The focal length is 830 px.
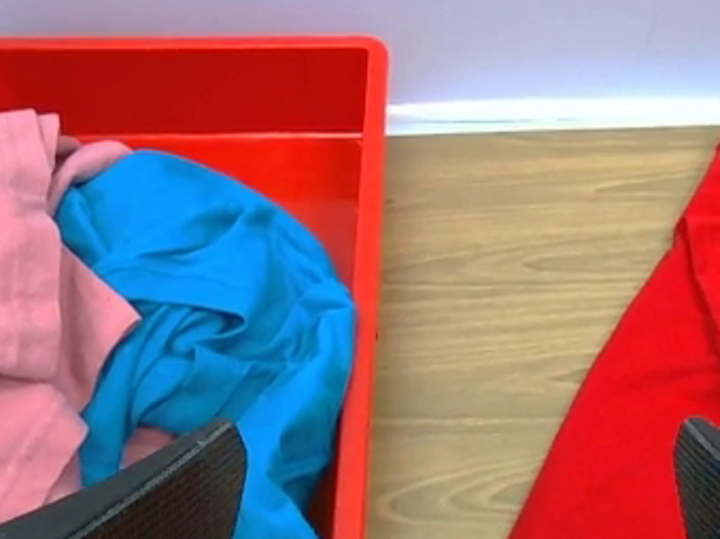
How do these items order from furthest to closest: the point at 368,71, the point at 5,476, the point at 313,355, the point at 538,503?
the point at 368,71
the point at 538,503
the point at 313,355
the point at 5,476

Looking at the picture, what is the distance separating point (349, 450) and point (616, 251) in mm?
266

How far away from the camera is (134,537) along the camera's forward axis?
0.356 feet

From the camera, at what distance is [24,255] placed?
1.332ft

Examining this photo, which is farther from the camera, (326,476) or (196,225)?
(196,225)

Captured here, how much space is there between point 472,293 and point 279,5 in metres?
0.254

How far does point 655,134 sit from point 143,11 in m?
0.390

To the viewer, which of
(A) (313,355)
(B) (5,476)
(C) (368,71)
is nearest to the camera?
(B) (5,476)

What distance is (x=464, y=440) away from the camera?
475mm

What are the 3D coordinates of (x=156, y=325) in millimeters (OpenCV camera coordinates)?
(-96, 28, 415)

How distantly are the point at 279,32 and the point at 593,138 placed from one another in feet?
0.818

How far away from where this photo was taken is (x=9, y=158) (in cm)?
44.6

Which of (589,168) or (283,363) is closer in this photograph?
(283,363)

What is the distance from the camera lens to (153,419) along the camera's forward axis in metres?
0.413

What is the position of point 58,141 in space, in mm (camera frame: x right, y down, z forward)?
(-171, -73, 516)

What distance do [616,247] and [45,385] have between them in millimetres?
367

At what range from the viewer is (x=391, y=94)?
2.218 feet

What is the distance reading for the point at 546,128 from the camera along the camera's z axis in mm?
652

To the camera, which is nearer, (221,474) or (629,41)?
(221,474)

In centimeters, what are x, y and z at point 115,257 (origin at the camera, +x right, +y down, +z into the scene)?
(-11.7, -0.5, 42.9)

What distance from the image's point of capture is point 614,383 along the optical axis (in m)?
0.481

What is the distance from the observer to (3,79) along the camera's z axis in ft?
2.098

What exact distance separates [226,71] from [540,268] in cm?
26.6
